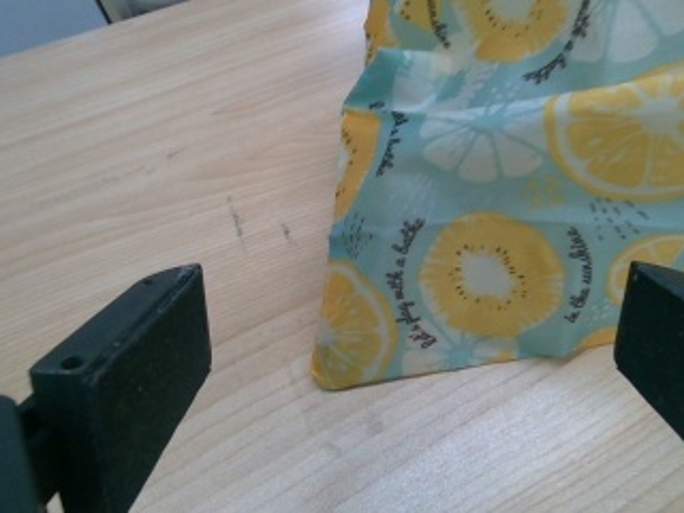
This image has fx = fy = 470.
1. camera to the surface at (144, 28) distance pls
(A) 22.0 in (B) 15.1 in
B
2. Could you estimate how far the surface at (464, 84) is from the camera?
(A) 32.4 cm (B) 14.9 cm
B
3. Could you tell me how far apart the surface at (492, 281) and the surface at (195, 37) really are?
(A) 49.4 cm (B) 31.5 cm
B
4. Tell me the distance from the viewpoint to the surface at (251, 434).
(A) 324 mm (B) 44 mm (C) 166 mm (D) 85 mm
C
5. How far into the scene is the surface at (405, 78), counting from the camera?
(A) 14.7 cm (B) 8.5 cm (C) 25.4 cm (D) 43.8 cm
A
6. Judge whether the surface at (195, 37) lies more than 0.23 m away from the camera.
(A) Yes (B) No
A
